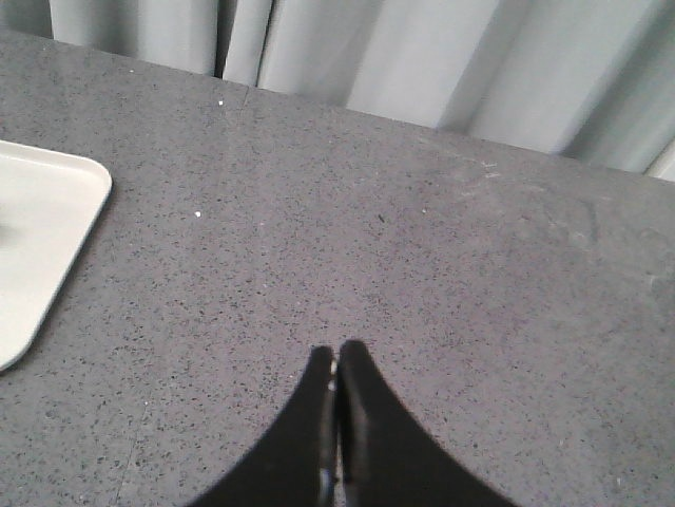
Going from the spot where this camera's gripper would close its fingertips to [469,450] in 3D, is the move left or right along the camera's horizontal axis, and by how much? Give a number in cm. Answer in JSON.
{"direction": "right", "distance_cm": 9.6}

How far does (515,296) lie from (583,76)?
29.9cm

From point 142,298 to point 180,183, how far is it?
0.14 m

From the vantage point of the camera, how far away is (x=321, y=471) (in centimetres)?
6.8

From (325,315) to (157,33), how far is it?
0.40m

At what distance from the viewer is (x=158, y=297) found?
16.06 inches

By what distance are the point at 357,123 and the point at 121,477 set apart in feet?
1.50

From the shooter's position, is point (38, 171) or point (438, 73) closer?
point (38, 171)

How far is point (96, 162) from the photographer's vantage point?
0.49m

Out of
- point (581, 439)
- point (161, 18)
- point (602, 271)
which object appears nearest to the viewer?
point (581, 439)

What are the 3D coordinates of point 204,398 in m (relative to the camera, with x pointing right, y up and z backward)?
(-0.090, -0.109, -0.362)

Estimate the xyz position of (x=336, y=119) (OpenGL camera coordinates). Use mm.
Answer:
(3, 148, -633)

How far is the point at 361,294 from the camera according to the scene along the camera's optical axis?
458mm

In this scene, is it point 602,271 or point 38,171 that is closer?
point 38,171

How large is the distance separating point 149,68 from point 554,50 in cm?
47.5

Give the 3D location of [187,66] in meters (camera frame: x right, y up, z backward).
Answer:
(-0.176, 0.210, -0.626)

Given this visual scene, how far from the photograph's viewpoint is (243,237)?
47.1 cm

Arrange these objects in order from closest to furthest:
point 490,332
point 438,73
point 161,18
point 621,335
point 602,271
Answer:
1. point 490,332
2. point 621,335
3. point 602,271
4. point 161,18
5. point 438,73

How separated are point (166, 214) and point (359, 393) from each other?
41.2 cm

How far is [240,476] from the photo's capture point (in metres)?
0.07

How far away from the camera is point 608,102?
2.194ft

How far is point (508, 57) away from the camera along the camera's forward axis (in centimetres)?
63.6

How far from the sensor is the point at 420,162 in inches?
24.18

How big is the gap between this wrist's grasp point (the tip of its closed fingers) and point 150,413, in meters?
0.27

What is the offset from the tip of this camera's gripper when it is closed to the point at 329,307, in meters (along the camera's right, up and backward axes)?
(-0.007, -0.024, -0.323)

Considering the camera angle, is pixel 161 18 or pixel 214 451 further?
pixel 161 18

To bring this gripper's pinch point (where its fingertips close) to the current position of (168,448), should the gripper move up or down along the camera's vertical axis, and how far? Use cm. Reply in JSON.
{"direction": "down", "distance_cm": 10.0}
